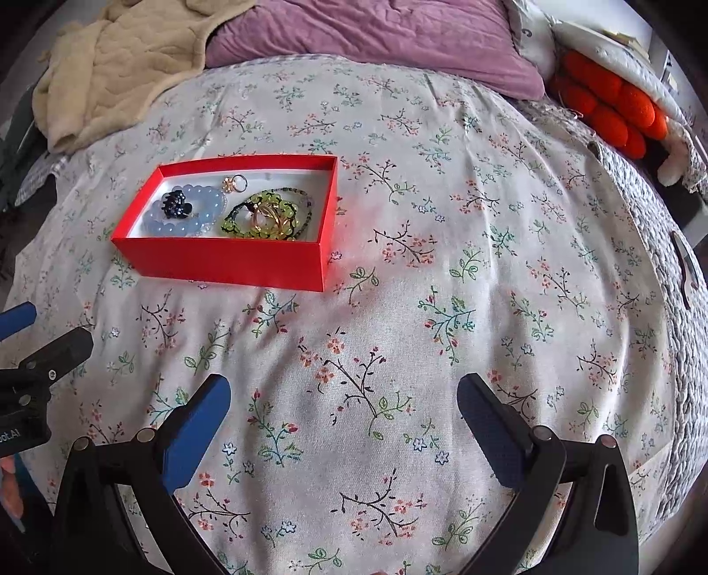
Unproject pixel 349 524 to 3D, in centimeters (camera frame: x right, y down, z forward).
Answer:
(0.2, 13.6, 12.3)

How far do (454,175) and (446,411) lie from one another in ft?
0.777

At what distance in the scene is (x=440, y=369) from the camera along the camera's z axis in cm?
17.3

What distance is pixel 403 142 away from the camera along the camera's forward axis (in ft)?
0.917

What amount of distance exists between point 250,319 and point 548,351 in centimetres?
23.2

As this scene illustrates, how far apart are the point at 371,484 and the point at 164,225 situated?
0.236m

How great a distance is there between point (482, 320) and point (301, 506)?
0.180m

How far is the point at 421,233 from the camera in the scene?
0.739 feet

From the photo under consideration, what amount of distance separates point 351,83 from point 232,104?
17.6cm

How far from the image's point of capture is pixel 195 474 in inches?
5.31

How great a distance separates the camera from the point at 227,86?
30.7cm

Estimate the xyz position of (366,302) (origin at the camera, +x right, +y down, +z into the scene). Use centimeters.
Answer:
(1.4, 0.3, 19.1)

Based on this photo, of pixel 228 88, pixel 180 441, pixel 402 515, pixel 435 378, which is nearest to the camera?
pixel 180 441

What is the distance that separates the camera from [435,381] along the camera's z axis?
0.169 meters

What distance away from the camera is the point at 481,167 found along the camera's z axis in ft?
0.862

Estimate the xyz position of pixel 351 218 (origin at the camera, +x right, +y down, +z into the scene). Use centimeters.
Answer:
(0.5, -7.0, 23.2)

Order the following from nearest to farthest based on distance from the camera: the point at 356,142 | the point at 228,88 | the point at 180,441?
the point at 180,441 → the point at 356,142 → the point at 228,88

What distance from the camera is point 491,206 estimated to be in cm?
24.0

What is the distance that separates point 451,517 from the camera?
121mm

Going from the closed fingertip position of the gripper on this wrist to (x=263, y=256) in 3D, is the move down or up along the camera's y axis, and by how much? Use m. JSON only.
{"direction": "up", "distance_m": 0.063}

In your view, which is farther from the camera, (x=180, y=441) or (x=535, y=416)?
(x=535, y=416)

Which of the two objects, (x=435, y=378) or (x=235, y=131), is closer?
(x=435, y=378)

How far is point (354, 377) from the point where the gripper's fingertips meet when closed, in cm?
4.4

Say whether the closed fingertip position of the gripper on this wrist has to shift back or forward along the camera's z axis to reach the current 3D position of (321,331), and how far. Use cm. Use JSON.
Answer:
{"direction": "forward", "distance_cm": 5.2}

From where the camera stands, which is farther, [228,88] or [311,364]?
[228,88]

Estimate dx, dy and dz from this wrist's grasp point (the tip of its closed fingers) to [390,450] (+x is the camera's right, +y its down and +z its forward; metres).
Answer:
(0.026, 0.057, 0.018)

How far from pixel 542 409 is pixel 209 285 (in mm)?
271
